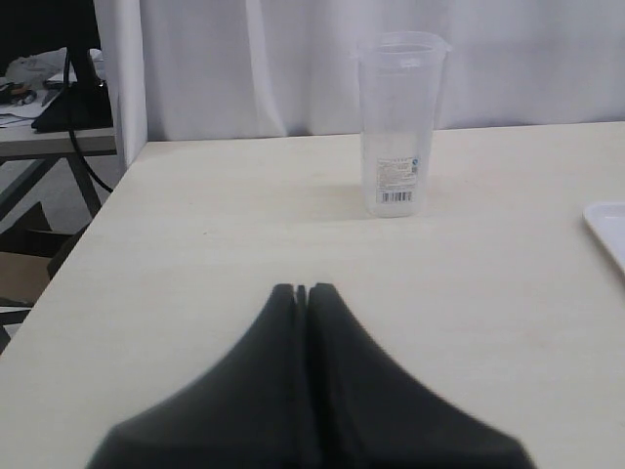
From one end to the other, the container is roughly 7.2 in.
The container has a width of 2.7 in.
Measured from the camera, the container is 17.4 in away.
